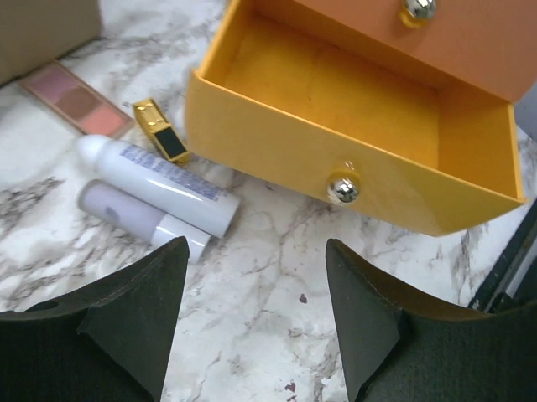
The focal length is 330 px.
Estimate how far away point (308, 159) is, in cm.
21.1
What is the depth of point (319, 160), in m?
0.210
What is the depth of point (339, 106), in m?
0.295
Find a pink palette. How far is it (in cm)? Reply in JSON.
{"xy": [59, 88], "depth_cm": 33.2}
